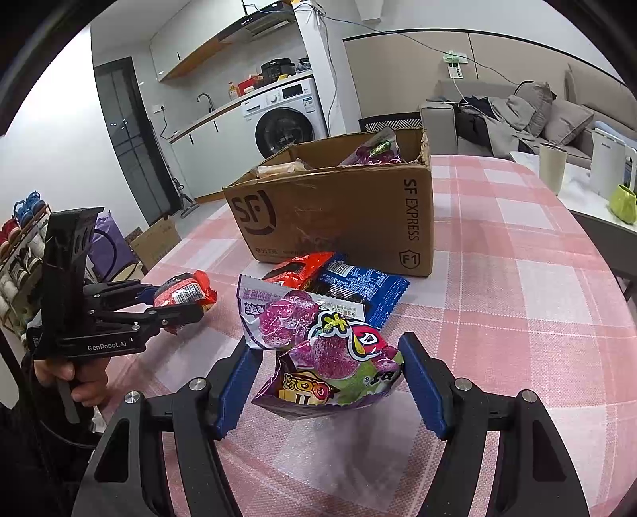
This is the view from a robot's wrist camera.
How far do you reckon the point at (x=219, y=91) is from the point at (x=211, y=100)? Give it in metres. Reply in plain English.

Straight line: 0.18 m.

distance camera the point at (x=312, y=287)
Give it in metres. Reply in plain English.

0.21 m or so.

Tell me how far into the scene the point at (x=323, y=127) sits, measured from the camera. Give it in metres. Reply in plain English.

About 1.92 m from the camera.

Could you estimate how far the point at (x=531, y=338) is from the camera? Give it in metres. Reply in plain English.

The point at (x=531, y=338) sits about 0.14 m away.

